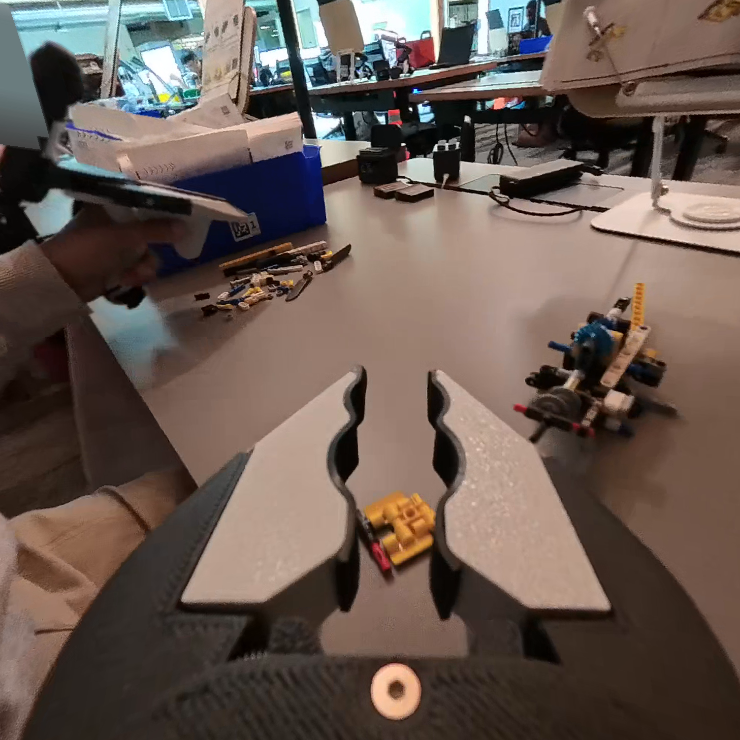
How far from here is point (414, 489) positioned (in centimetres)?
22.9

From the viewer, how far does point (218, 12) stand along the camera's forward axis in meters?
1.269

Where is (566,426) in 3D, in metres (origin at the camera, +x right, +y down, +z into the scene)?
(0.102, 0.030, 0.202)

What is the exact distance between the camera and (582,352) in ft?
0.745

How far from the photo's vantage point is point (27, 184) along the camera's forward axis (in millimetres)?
367

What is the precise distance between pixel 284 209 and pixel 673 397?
1.828 ft

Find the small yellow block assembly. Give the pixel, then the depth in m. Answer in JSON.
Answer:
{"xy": [399, 528], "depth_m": 0.201}

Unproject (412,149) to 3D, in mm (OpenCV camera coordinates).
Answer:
(329, -1587, 3148)

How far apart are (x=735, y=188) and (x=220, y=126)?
77.4cm

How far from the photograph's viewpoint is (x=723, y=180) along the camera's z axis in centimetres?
271.9

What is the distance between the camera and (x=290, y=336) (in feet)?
1.314

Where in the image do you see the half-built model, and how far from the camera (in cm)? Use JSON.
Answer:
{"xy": [591, 375], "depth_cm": 23.5}

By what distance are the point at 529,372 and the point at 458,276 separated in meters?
0.190

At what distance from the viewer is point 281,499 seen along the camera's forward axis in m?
0.081

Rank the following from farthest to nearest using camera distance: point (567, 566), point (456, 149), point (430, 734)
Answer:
1. point (456, 149)
2. point (567, 566)
3. point (430, 734)

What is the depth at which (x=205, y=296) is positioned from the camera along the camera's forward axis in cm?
50.2

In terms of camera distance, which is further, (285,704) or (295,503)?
(295,503)

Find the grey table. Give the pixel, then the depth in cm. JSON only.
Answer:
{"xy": [439, 301], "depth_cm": 41.3}

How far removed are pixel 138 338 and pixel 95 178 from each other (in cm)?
14.5

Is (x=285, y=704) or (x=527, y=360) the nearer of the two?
(x=285, y=704)
